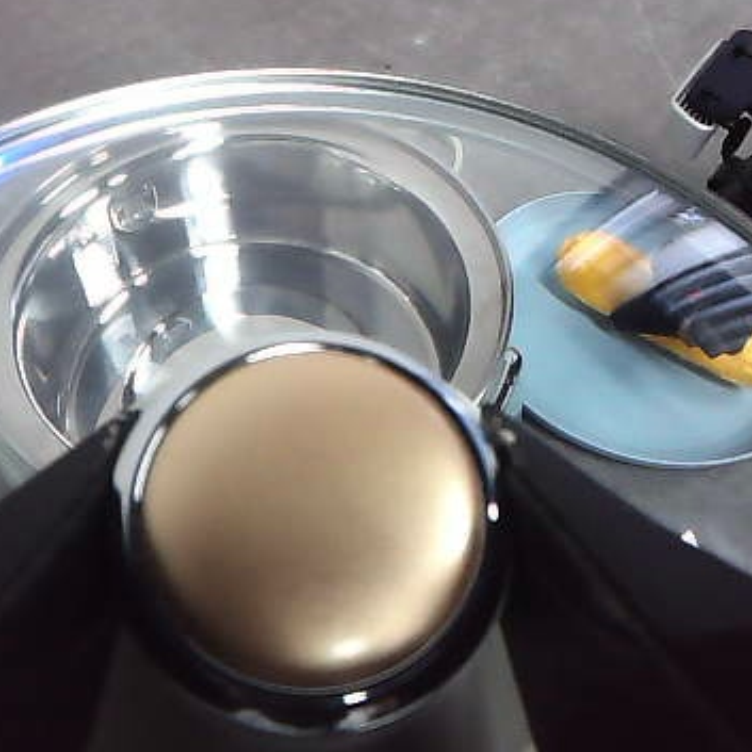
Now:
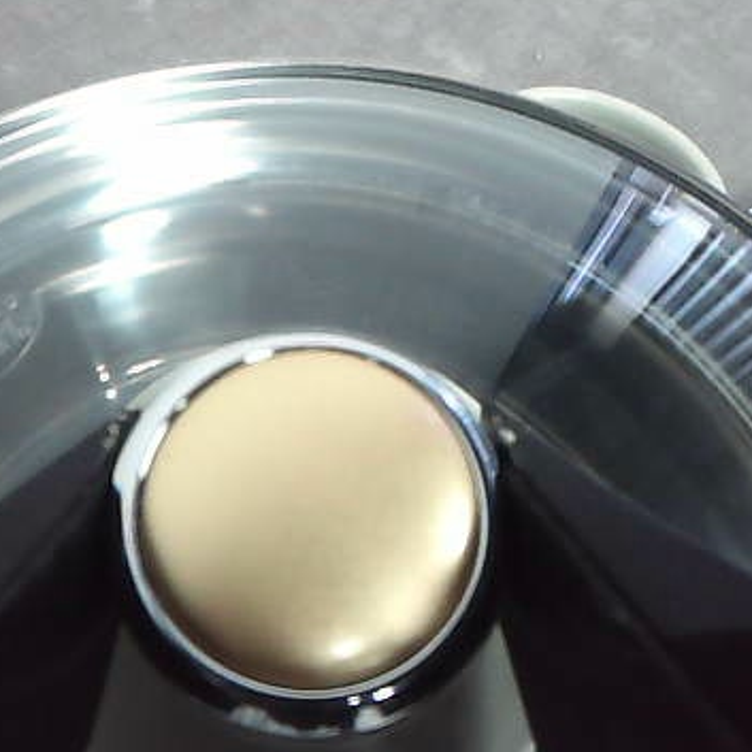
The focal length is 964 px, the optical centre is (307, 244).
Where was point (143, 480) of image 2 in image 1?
moved
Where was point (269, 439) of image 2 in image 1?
moved
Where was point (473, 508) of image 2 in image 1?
moved
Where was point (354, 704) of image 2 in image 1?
moved
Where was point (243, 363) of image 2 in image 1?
moved
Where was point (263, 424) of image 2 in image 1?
moved
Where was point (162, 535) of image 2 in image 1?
moved
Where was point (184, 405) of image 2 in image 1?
moved
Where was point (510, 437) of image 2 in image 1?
on the gripper
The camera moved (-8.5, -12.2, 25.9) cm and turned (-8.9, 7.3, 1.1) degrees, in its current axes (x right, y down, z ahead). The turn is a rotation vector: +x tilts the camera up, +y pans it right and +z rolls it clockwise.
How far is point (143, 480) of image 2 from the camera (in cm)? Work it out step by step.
Match in image 1: it moved, so can't triangulate
Depth by eye ≈ 10.4 cm
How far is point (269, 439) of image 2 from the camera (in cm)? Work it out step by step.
Match in image 1: it moved, so can't triangulate
Depth by eye ≈ 10.5 cm
